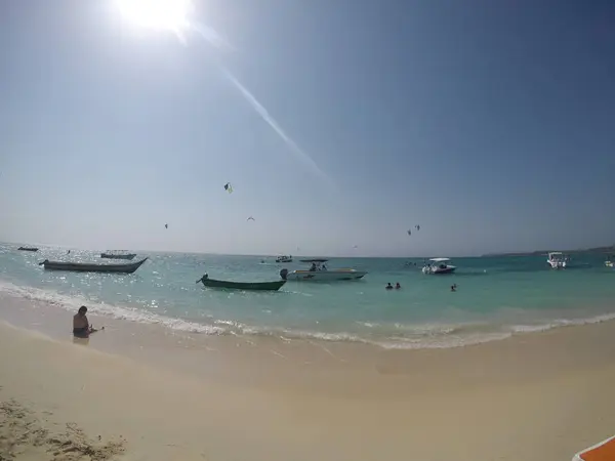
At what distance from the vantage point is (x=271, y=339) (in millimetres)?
11641

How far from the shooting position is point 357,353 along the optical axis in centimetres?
997

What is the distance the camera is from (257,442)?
4.93m

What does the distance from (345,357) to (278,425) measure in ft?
14.6

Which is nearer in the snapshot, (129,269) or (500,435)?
(500,435)

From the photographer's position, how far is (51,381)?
6855 mm

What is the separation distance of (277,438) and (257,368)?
3563 millimetres

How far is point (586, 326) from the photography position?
14.7m

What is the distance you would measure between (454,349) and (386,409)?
542 centimetres

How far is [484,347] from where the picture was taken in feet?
35.7

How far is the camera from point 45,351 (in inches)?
360

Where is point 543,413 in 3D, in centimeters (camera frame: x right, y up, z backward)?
(448, -347, -613)

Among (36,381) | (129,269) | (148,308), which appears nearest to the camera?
(36,381)

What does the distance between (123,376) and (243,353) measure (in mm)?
3250

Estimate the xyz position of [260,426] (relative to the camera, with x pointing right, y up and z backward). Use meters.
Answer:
(-0.79, -3.31, -5.45)

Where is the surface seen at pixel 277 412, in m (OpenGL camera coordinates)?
(-0.56, -3.38, -6.01)

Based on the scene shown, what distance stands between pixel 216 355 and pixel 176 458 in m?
5.23

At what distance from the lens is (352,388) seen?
7.24 meters

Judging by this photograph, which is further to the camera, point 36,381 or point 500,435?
point 36,381

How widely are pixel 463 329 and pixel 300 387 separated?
9419 millimetres

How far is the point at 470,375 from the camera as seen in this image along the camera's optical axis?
820cm

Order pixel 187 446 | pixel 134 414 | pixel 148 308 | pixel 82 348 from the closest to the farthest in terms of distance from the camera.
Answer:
pixel 187 446
pixel 134 414
pixel 82 348
pixel 148 308

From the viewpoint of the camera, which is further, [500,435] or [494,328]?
[494,328]
